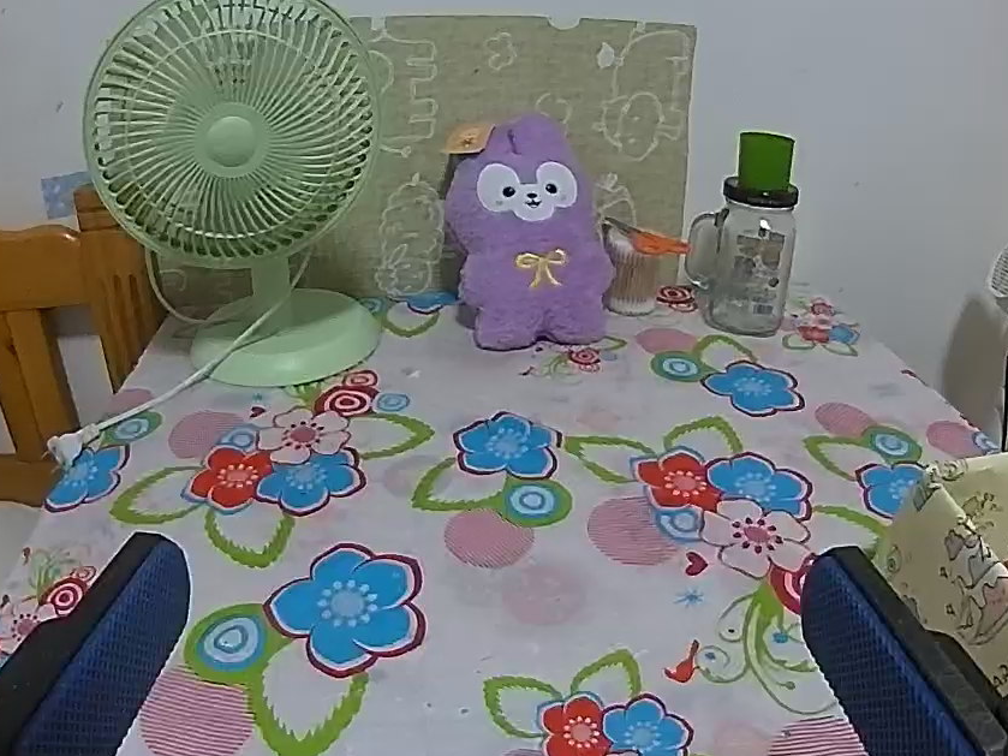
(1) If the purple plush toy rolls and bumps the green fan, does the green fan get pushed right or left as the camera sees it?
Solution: left
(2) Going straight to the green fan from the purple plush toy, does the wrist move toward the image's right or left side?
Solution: left
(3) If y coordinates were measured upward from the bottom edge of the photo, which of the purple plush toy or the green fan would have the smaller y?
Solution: the purple plush toy
